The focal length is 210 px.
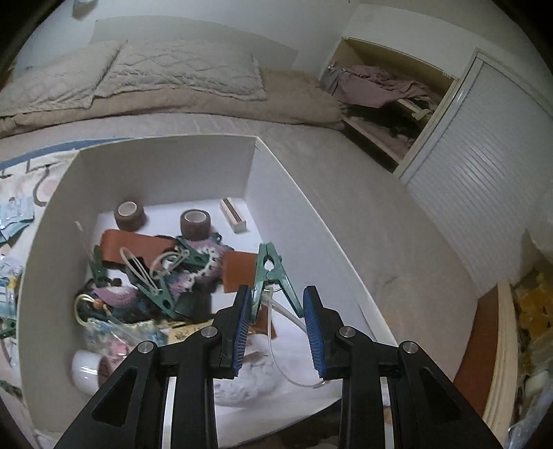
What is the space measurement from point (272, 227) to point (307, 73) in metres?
1.277

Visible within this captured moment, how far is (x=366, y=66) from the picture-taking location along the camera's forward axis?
0.876 meters

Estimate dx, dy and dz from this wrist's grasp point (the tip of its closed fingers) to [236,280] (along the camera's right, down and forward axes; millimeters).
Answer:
(-46, 8, 94)

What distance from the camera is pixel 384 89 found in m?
0.789

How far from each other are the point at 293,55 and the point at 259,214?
1.193 m

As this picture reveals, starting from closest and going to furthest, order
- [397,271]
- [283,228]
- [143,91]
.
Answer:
[283,228] < [397,271] < [143,91]

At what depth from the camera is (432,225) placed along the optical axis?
70.8 cm

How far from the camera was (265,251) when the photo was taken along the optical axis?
0.418 ft

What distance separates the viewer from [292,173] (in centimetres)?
54.3

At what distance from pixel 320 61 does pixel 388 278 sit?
1.332 metres

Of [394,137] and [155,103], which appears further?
[394,137]

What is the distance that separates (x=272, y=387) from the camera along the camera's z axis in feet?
0.512

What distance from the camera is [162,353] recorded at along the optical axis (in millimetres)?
65

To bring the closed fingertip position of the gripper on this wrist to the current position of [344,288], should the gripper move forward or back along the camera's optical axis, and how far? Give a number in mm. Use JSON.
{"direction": "forward", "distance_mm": 43}

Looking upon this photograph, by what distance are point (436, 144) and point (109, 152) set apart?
1.031 meters

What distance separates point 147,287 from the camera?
180mm

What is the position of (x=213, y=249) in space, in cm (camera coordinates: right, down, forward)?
(-7.7, 1.4, 24.4)

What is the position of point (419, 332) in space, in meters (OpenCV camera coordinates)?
(0.277, 0.185, 0.325)

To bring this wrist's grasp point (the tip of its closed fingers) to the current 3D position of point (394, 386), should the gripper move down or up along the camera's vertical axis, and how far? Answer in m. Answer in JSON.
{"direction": "down", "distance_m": 0.019}

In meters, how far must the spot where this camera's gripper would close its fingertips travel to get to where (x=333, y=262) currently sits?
0.073

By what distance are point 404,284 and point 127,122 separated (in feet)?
2.885

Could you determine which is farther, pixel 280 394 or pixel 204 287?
pixel 204 287

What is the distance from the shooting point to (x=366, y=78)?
33.36 inches

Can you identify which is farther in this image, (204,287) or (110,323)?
(204,287)

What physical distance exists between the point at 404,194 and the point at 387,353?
2.951 feet

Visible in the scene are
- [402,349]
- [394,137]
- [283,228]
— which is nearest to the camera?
[402,349]

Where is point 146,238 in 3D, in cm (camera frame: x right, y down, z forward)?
(-16.4, 0.0, 23.0)
